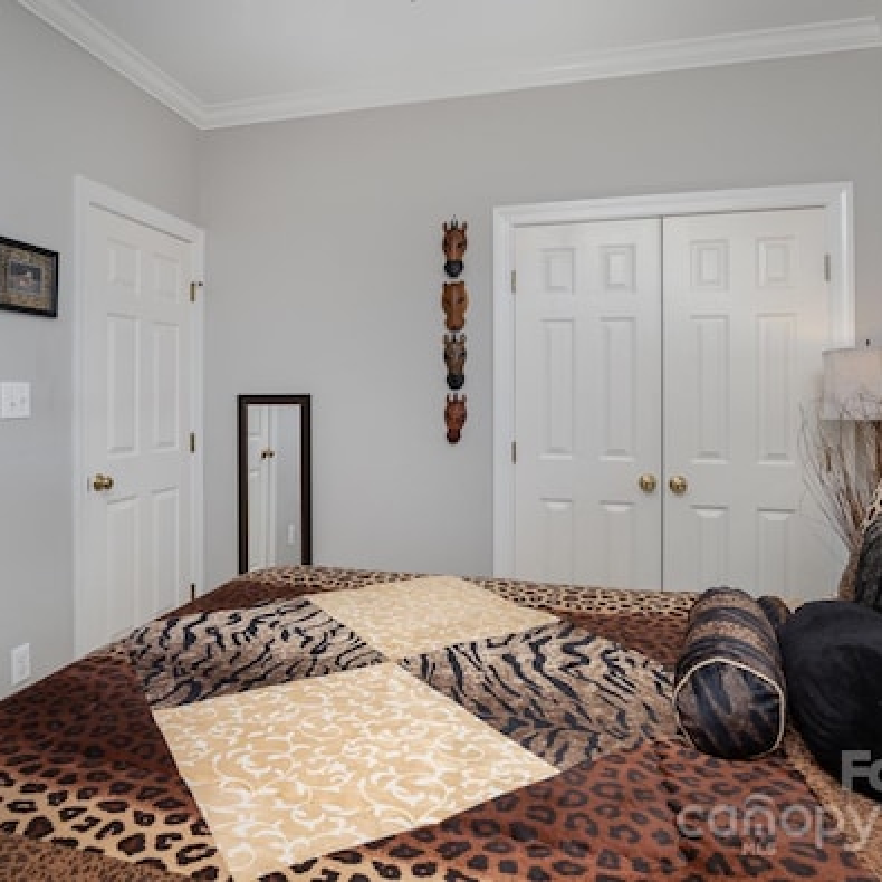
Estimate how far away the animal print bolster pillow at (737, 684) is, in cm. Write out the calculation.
Edges: (728, 588), (727, 758)
Real span ~ 24.8 cm
Apparent span = sqrt((728 - 727)**2 + (758 - 588)**2) = 170 px
Focal length ~ 690 px
Distance from the camera = focal length * real span / apparent span = 690 * 24.8 / 170 = 100.7 cm
